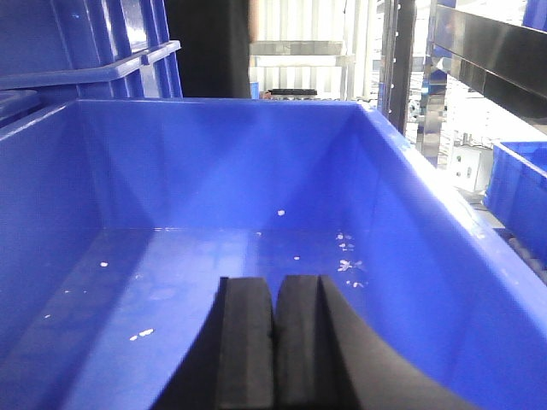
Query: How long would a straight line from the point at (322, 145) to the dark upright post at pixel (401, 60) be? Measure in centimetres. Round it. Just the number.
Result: 43
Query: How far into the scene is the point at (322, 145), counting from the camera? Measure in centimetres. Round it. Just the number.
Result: 50
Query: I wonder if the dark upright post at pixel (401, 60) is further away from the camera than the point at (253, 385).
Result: Yes.
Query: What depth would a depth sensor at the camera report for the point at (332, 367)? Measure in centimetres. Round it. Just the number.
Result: 8
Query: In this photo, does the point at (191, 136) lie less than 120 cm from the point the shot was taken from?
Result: Yes.
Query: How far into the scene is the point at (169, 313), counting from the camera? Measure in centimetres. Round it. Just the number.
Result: 40
